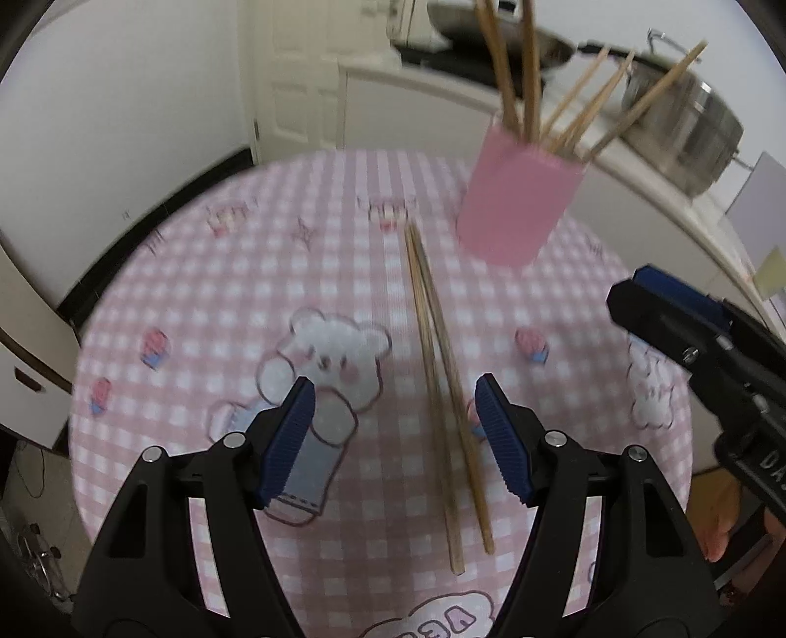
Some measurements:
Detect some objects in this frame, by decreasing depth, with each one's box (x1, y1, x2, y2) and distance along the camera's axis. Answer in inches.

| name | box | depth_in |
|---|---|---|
| black stove | [394, 44, 523, 98] | 14.5 |
| pink cup | [457, 124, 585, 267] | 7.3 |
| wooden chopstick | [405, 223, 495, 555] | 6.3 |
| wooden chopstick | [406, 233, 465, 575] | 6.2 |
| wooden chopstick | [565, 51, 636, 155] | 6.0 |

